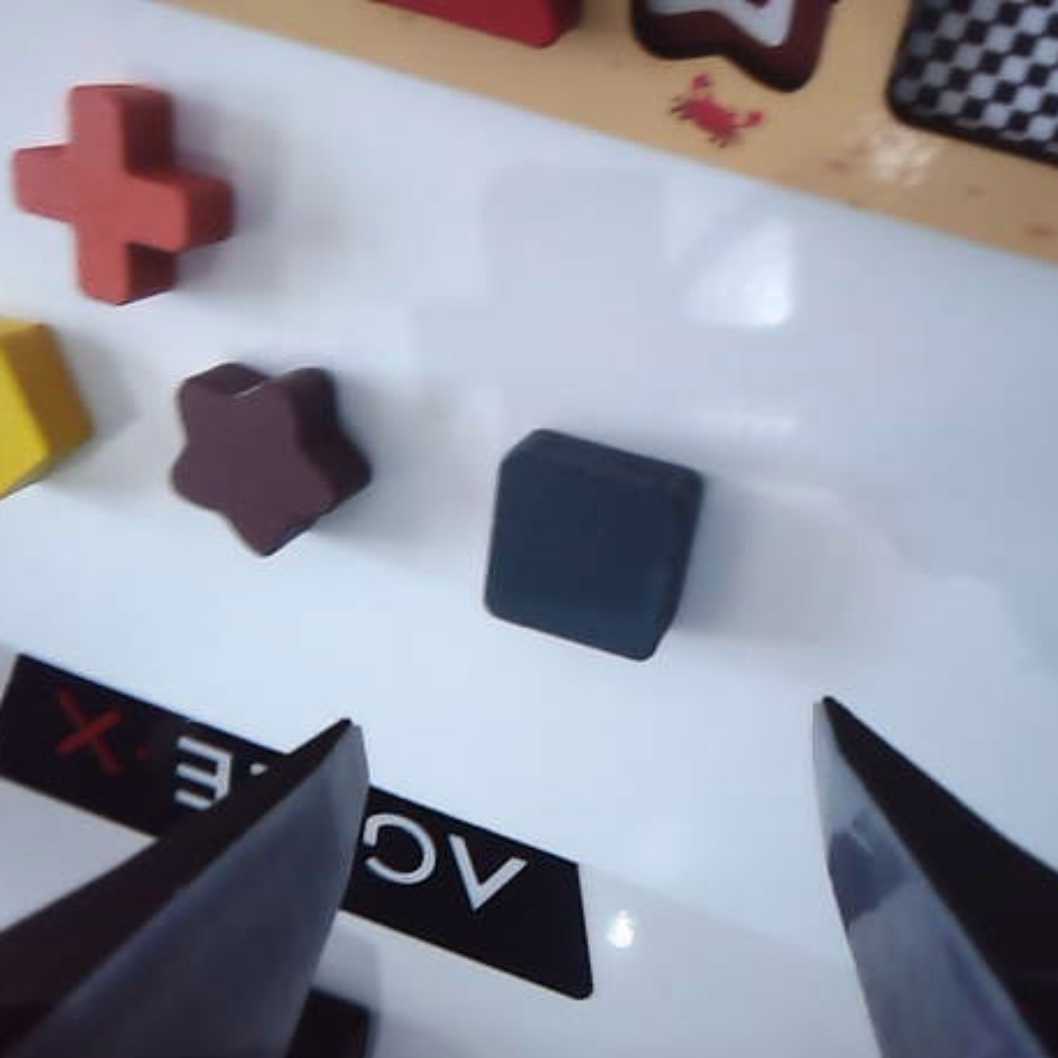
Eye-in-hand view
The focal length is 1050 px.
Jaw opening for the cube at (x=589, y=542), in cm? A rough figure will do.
The cube at (x=589, y=542): about 3cm.
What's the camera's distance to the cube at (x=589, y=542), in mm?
The depth is 173mm.
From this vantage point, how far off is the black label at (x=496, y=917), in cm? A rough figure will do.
Maybe 29cm.
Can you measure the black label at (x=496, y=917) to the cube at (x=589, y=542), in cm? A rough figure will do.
My estimate is 16cm.
